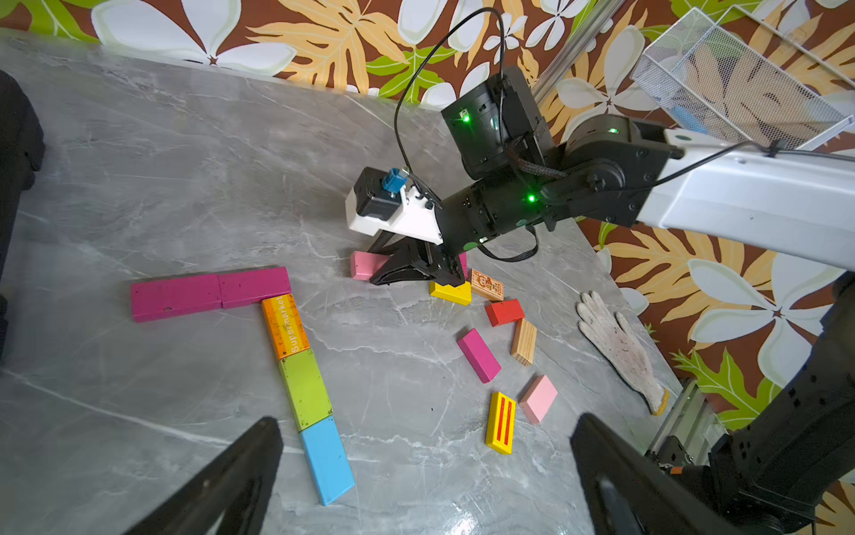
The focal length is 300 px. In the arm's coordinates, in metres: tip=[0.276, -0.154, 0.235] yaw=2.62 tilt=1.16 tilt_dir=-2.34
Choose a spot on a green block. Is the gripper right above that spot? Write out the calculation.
Green block: pixel (305, 389)
Where the gripper would land: (298, 475)
Error right in the picture ~ -0.011 m (measured in the arm's xy plane; from this camera angle, the point appears right of the landing spot)
Error up in the picture ~ 0.061 m
Picture right, in the arm's axes = (cos(yaw), sin(yaw)) = (cos(2.62), sin(2.62)) = (-0.867, 0.498)
Picture up, in the arm's axes = (-sin(yaw), cos(yaw)) = (-0.498, -0.867)
Move = error right * picture right + error up * picture up = -0.011 * (-0.867, 0.498) + 0.061 * (-0.498, -0.867) = (-0.021, -0.058) m
New position = tip + move = (0.276, -0.154) + (-0.021, -0.058) = (0.255, -0.212) m
Length of the move = sqrt((-0.021)**2 + (-0.058)**2) = 0.062 m
Lined up (within 0.02 m)? 0.062 >= 0.02, so no
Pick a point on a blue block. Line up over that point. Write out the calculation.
Blue block: pixel (326, 458)
Where the gripper would land: (298, 475)
Error right in the picture ~ 0.018 m
Error up in the picture ~ 0.011 m
Picture right, in the arm's axes = (cos(yaw), sin(yaw)) = (cos(2.62), sin(2.62)) = (-0.867, 0.498)
Picture up, in the arm's axes = (-sin(yaw), cos(yaw)) = (-0.498, -0.867)
Move = error right * picture right + error up * picture up = 0.018 * (-0.867, 0.498) + 0.011 * (-0.498, -0.867) = (-0.021, -0.001) m
New position = tip + move = (0.276, -0.154) + (-0.021, -0.001) = (0.255, -0.155) m
Length of the move = sqrt((-0.021)**2 + (-0.001)**2) = 0.021 m
Lined up before moving (within 0.02 m)? 0.021 >= 0.02, so no
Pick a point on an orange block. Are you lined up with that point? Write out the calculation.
Orange block: pixel (285, 326)
Where the gripper would land: (298, 475)
Error right in the picture ~ -0.042 m
Error up in the picture ~ 0.112 m
Picture right, in the arm's axes = (cos(yaw), sin(yaw)) = (cos(2.62), sin(2.62)) = (-0.867, 0.498)
Picture up, in the arm's axes = (-sin(yaw), cos(yaw)) = (-0.498, -0.867)
Move = error right * picture right + error up * picture up = -0.042 * (-0.867, 0.498) + 0.112 * (-0.498, -0.867) = (-0.019, -0.118) m
New position = tip + move = (0.276, -0.154) + (-0.019, -0.118) = (0.257, -0.272) m
Length of the move = sqrt((-0.019)**2 + (-0.118)**2) = 0.120 m
Lined up (within 0.02 m)? 0.120 >= 0.02, so no
